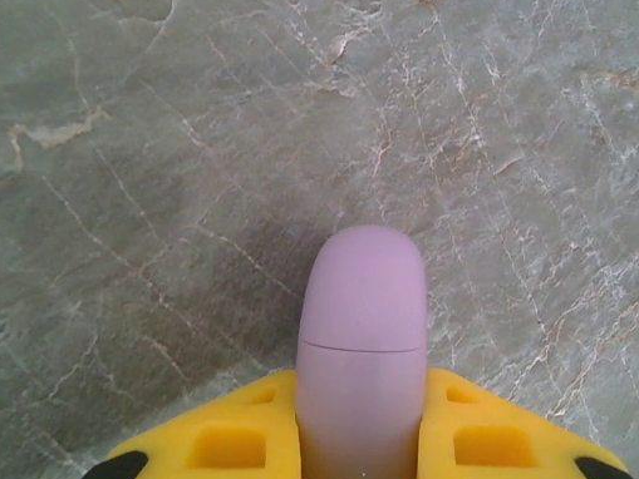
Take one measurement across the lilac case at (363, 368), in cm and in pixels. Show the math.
Physical size ≈ 1.9 cm
Endpoints: (295, 368), (426, 368)
Apparent size = 426 − 295 = 131 px
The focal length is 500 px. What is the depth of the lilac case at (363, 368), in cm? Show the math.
Depth = focal length × physical size / apparent size = 500 × 1.9 / 131 = 7.3 cm
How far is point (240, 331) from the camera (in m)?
0.105
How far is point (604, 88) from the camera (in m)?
0.155
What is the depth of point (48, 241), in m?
0.089
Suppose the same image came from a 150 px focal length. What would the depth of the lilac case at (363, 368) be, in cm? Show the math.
Depth = focal length × physical size / apparent size = 150 × 1.9 / 131 = 2.2 cm
